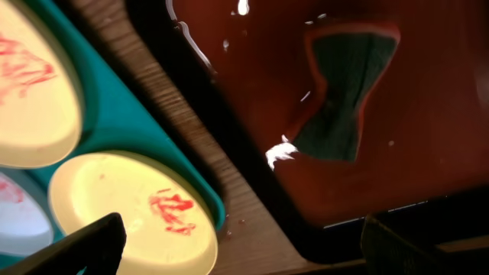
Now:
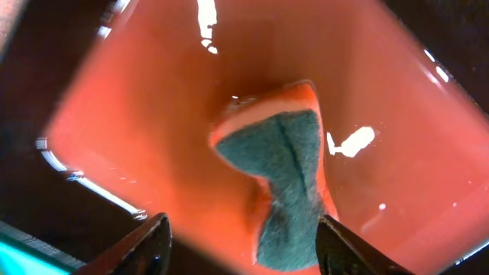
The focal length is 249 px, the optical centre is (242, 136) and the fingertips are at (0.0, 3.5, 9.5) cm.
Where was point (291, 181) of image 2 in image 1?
[354, 87]
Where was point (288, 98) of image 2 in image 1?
[377, 25]
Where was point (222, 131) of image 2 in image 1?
[320, 32]
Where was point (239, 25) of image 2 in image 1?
out of view
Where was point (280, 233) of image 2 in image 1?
[320, 127]
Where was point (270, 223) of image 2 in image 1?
[315, 118]
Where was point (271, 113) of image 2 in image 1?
[363, 31]
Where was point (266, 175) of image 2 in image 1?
[337, 76]
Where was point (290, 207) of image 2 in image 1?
[343, 108]
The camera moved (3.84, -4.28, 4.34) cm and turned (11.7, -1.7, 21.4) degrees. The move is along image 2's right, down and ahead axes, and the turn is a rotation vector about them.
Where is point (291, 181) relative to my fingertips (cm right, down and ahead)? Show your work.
In image 1: (354, 87)
Lens distortion: small
With the camera's turn undone = (354, 87) rotated by (-11.7, 1.7, -21.4) degrees = (343, 99)
Parallax in y = 99 − 181 = -82 px
Pixels from centre = 99 − 136 = -37 px
Depth = (focal length × move down − pixels from centre × move ahead) ÷ parallax = (249 × (-4.28) − (-37) × 4.34) ÷ (-82) = (-1065.72 − (-160.58)) ÷ (-82) = -905.14 ÷ (-82) = 11.0 cm
Right of the camera = (x − centre x) × depth ÷ focal length = (291 − 242) × 11.0 ÷ 249 = 2.2 cm
Down from the camera = (y − centre y) × depth ÷ focal length = (181 − 136) × 11.0 ÷ 249 = 2.0 cm
From the fingertips = (right, down, depth) − fingertips = (2.2, 2.0, 11.0) − (0.0, 3.5, 9.5) = (2.2, -1.5, 1.5) cm
Would the fingertips close on that exact spot? no
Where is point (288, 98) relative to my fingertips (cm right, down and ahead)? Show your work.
In image 1: (377, 25)
Lens distortion: small
With the camera's turn undone = (377, 25) rotated by (-11.7, 1.7, -21.4) degrees = (337, 41)
Parallax in y = 41 − 98 = -57 px
Pixels from centre = 41 − 136 = -95 px
Depth = (focal length × move down − pixels from centre × move ahead) ÷ parallax = (249 × (-4.28) − (-95) × 4.34) ÷ (-57) = (-1065.72 − (-412.3)) ÷ (-57) = -653.42 ÷ (-57) = 11.5 cm
Right of the camera = (x − centre x) × depth ÷ focal length = (288 − 242) × 11.5 ÷ 249 = 2.1 cm
Down from the camera = (y − centre y) × depth ÷ focal length = (98 − 136) × 11.5 ÷ 249 = -1.8 cm
From the fingertips = (right, down, depth) − fingertips = (2.1, -1.8, 11.5) − (0.0, 3.5, 9.5) = (2.1, -5.3, 2.0) cm
Would the fingertips close on that exact spot? no
